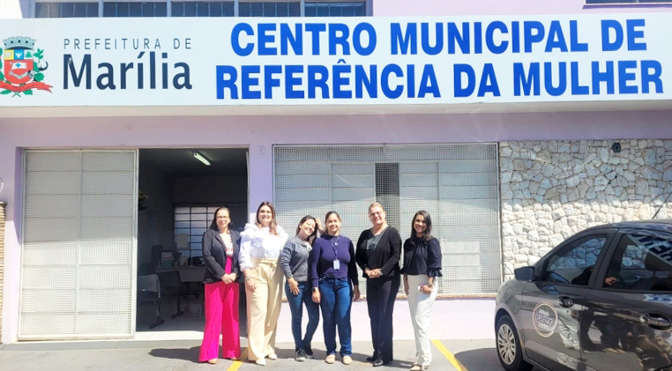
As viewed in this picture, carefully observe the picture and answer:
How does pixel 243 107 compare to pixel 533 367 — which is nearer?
pixel 533 367

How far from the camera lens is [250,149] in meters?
8.12

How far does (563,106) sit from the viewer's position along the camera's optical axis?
7.79 meters

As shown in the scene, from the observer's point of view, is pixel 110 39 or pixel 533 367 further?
pixel 110 39

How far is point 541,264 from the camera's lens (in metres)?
5.65

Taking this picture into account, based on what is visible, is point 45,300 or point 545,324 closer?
point 545,324

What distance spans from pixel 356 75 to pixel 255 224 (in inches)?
92.6

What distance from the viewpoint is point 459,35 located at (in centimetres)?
756

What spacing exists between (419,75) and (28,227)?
233 inches

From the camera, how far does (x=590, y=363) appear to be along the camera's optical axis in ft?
14.5

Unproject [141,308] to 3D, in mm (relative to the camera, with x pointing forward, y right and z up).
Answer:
(10781, -3674, -2333)

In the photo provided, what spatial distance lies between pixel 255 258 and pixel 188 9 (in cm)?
498

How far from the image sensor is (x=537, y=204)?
8.12 metres

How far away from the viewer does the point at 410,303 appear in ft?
20.6

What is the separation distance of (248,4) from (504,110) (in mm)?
4540

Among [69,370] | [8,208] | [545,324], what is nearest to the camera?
[545,324]

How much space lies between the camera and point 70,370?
6.50 meters

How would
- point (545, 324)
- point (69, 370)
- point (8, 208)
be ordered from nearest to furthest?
1. point (545, 324)
2. point (69, 370)
3. point (8, 208)

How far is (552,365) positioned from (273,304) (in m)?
3.18

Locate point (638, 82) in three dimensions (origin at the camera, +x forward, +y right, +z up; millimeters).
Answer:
(7430, 3933, 1343)

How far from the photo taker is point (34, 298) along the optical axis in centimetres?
810

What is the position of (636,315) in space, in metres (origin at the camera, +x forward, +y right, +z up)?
(3.94, 2.07, -0.90)

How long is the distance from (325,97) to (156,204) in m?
8.85
